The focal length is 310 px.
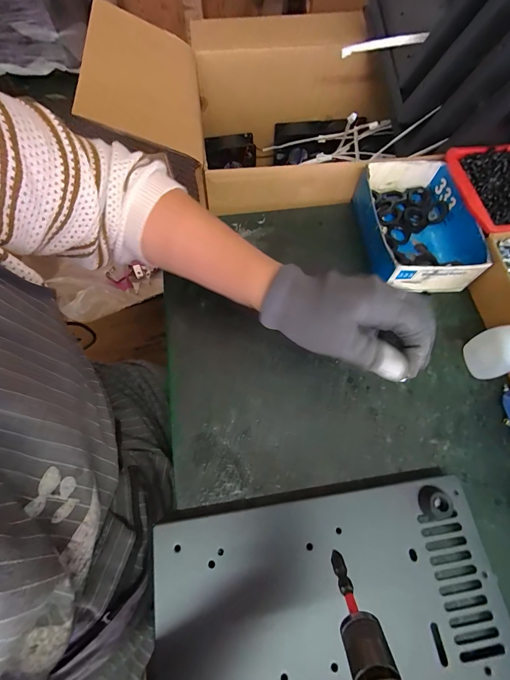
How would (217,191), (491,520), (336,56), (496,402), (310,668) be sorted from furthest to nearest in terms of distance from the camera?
1. (336,56)
2. (217,191)
3. (496,402)
4. (491,520)
5. (310,668)

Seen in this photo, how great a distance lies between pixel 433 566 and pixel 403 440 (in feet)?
0.327

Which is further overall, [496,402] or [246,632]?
[496,402]

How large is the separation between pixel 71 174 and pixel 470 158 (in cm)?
43.3

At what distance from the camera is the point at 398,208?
1.335ft

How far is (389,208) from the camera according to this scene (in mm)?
391

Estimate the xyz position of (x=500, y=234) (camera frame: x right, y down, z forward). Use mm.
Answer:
(264, -114, 331)

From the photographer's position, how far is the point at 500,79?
0.337 meters

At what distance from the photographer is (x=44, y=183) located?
21.6 cm

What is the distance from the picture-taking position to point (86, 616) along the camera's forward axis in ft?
0.873

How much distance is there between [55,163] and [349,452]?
339 mm

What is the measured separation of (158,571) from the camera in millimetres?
245

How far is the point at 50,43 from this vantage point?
1.416 m

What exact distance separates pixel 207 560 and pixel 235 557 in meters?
0.022

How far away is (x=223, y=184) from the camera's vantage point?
393mm

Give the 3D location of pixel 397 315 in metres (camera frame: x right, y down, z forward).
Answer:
(0.102, -0.018, 0.222)

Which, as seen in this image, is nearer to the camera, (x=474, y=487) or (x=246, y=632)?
(x=246, y=632)

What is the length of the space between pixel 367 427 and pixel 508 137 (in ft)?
1.250

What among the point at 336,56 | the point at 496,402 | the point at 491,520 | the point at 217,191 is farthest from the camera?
the point at 336,56

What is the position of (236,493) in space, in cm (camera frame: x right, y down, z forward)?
(-1.7, 13.9, 27.9)

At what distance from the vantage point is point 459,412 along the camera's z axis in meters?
0.312

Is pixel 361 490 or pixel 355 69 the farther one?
pixel 355 69

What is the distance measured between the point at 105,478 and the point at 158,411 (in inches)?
6.28
